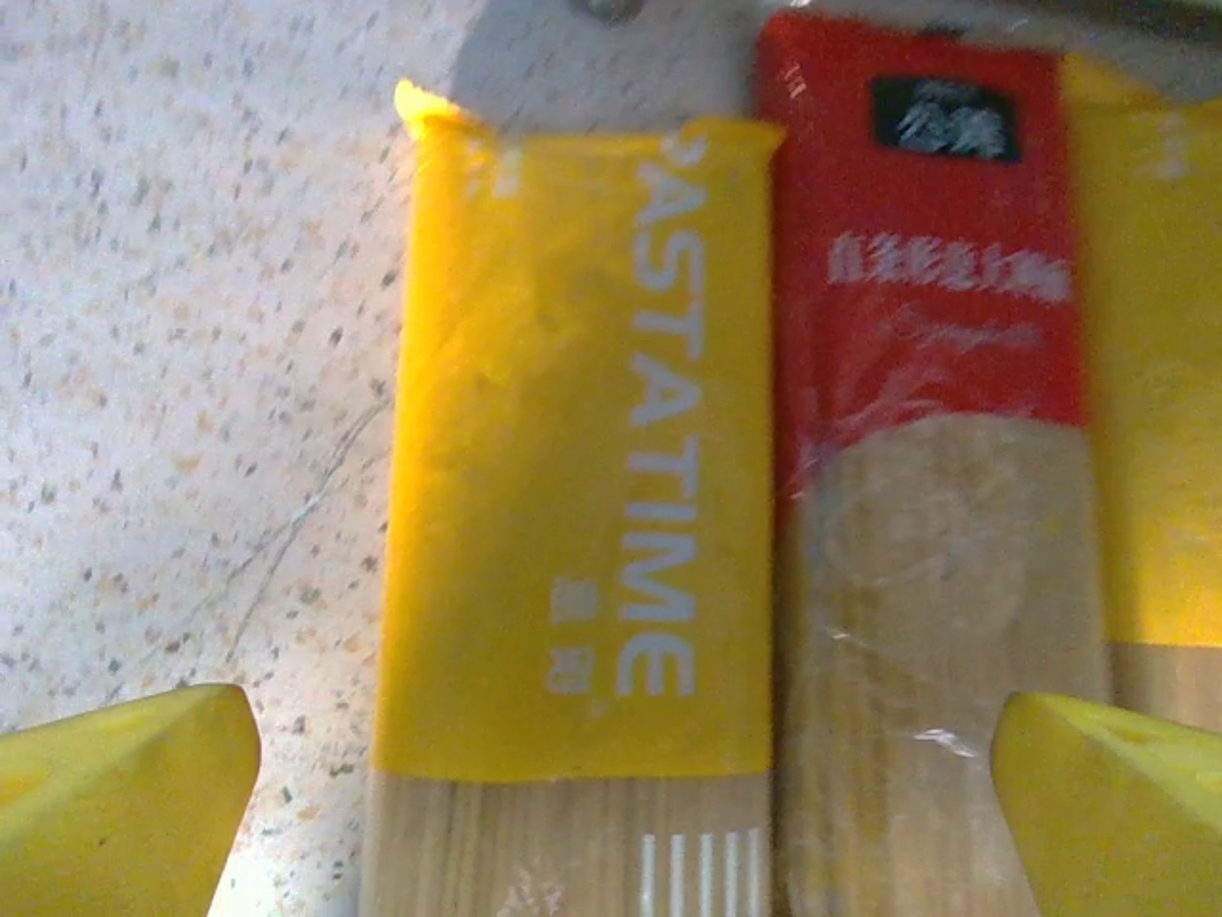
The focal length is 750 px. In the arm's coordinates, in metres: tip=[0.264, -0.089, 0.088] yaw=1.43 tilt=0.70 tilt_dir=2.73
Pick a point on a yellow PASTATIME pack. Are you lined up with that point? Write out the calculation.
Yellow PASTATIME pack: pixel (575, 497)
Where the gripper would land if it went straight down: (564, 686)
Error right in the image: about 0.002 m
Error up in the image: about 0.038 m
Image right, in the arm's axes = (cos(yaw), sin(yaw)) = (cos(1.43), sin(1.43)) = (0.140, 0.990)
Image up, in the arm's axes = (-sin(yaw), cos(yaw)) = (-0.990, 0.140)
Move = error right * image right + error up * image up = 0.002 * (0.140, 0.990) + 0.038 * (-0.990, 0.140) = (-0.037, 0.007) m
Target = tip + move = (0.264, -0.089) + (-0.037, 0.007) = (0.227, -0.082) m
Length of the move = sqrt((-0.037)^2 + 0.007^2) = 0.038 m
Lined up (within 0.02 m)? 0.038 >= 0.02, so no
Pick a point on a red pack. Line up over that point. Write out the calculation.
Red pack: pixel (936, 383)
Where the gripper would land if it went straight down: (564, 686)
Error right in the image: about 0.082 m
Error up in the image: about 0.064 m
Image right, in the arm's axes = (cos(yaw), sin(yaw)) = (cos(1.43), sin(1.43)) = (0.140, 0.990)
Image up, in the arm's axes = (-sin(yaw), cos(yaw)) = (-0.990, 0.140)
Move = error right * image right + error up * image up = 0.082 * (0.140, 0.990) + 0.064 * (-0.990, 0.140) = (-0.052, 0.090) m
Target = tip + move = (0.264, -0.089) + (-0.052, 0.090) = (0.212, 0.001) m
Length of the move = sqrt((-0.052)^2 + 0.090^2) = 0.104 m
Lined up before the move (within 0.02 m)? 0.104 >= 0.02, so no
